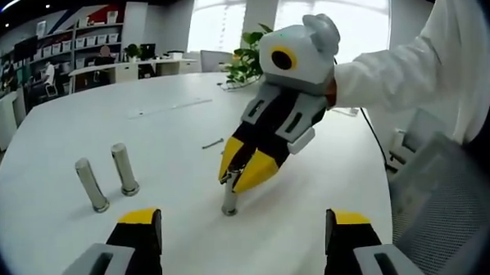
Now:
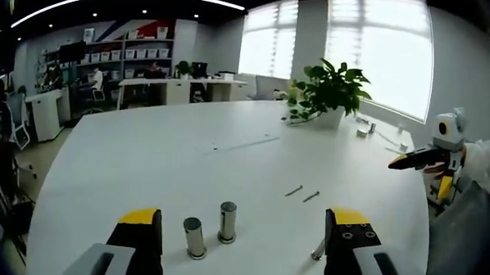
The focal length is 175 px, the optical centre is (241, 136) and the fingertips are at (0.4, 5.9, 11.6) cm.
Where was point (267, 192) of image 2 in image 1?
[183, 146]
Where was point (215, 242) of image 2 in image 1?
[118, 195]
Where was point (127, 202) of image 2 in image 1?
[65, 174]
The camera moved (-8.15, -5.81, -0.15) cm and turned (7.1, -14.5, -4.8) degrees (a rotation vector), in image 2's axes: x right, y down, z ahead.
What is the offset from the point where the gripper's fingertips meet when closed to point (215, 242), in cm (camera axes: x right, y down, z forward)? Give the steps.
Match in image 1: (118, 195)
Lens distortion: too large to triangulate
Depth ≈ 20.5 cm
Right of the camera ≈ -3.6 cm
Down from the camera ≈ 14.6 cm
Offset = (right, down, depth) − fingertips = (-3.6, 14.6, 20.5) − (0.4, 5.9, 11.6) = (-4.0, 8.7, 8.9) cm
Would the fingertips close on that exact spot? no
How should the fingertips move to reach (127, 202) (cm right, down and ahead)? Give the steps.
Match in image 1: (65, 174)
Lens distortion: too large to triangulate
Depth ≈ 23.8 cm
Right of the camera ≈ -19.7 cm
Down from the camera ≈ 11.5 cm
Offset = (right, down, depth) − fingertips = (-19.7, 11.5, 23.8) − (0.4, 5.9, 11.6) = (-20.1, 5.6, 12.2) cm
Would the fingertips close on that exact spot? no
